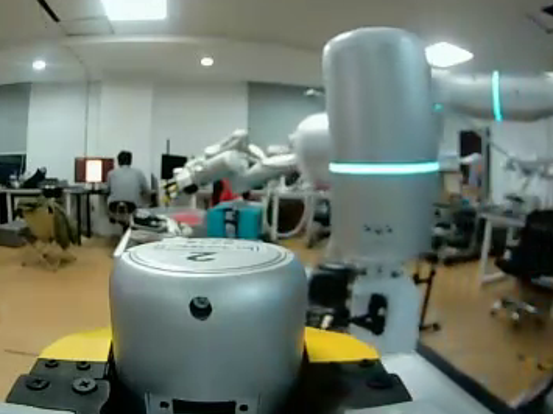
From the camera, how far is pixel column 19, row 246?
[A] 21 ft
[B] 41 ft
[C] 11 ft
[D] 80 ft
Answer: C
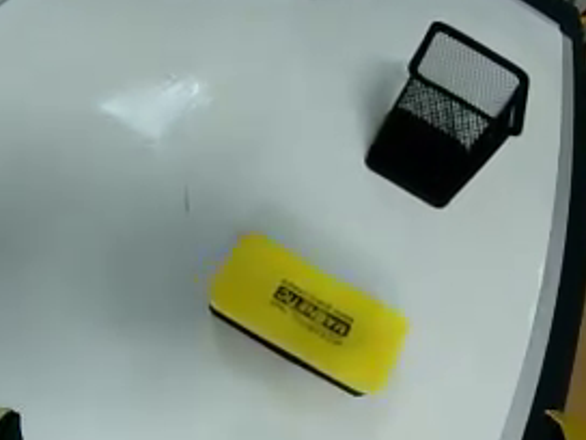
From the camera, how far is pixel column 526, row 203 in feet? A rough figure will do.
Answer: 1 ft
